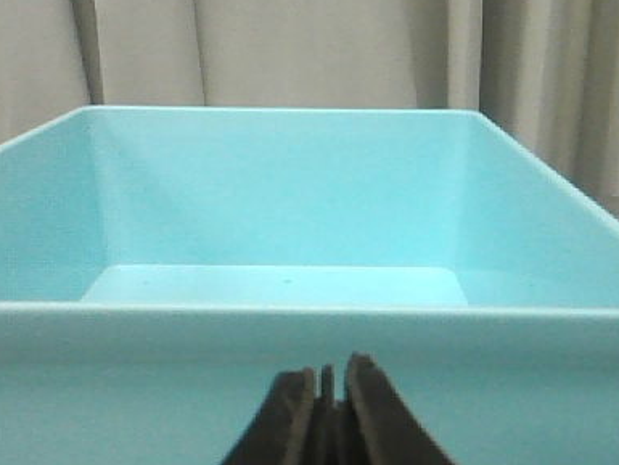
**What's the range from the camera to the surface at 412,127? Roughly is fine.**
I'd say 18 inches.

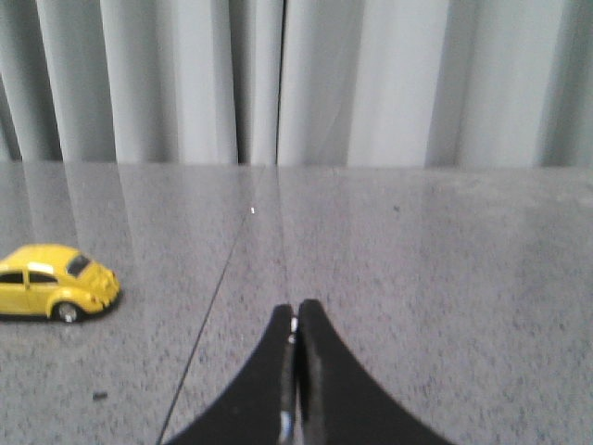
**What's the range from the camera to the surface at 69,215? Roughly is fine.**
I'd say 19 inches.

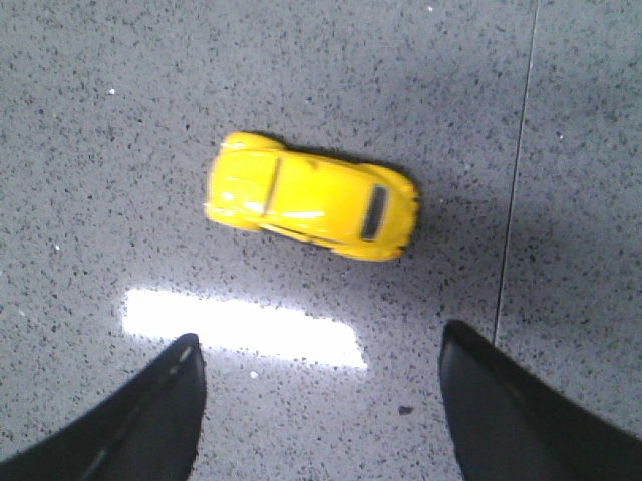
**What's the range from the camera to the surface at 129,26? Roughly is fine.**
I'd say 11 inches.

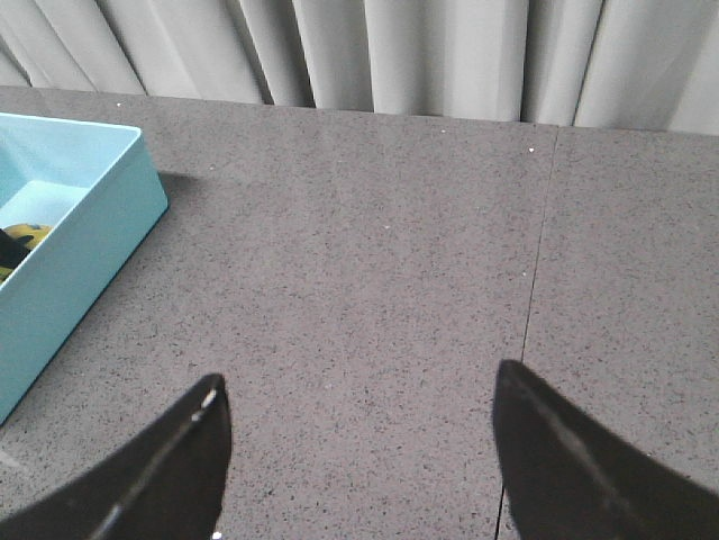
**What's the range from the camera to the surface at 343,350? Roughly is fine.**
I'd say 19 inches.

